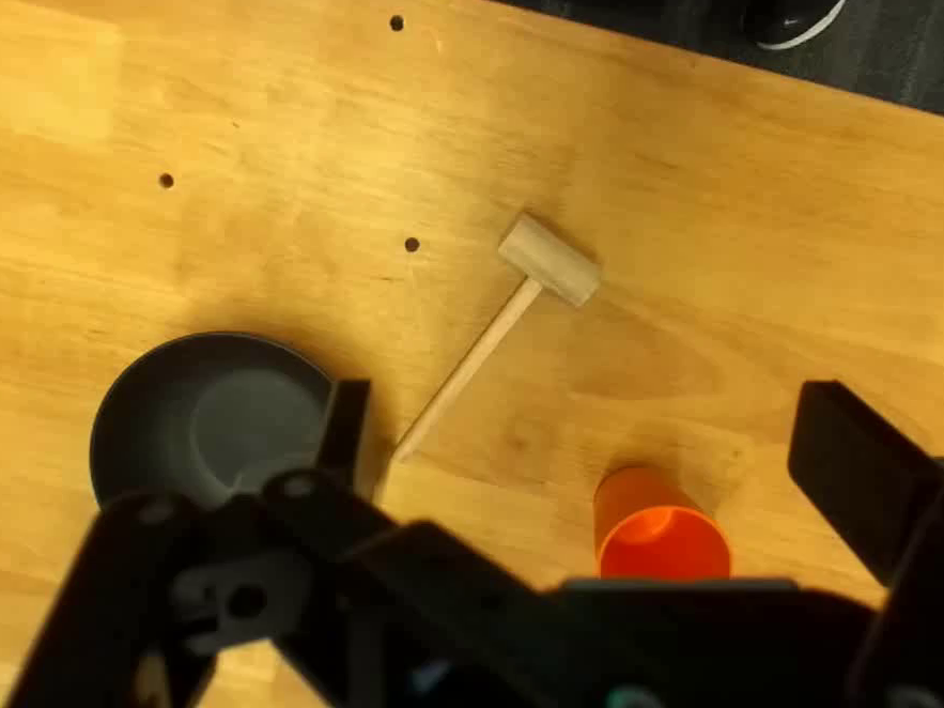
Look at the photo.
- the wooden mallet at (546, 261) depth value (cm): 46.7
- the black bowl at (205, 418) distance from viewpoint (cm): 52.3
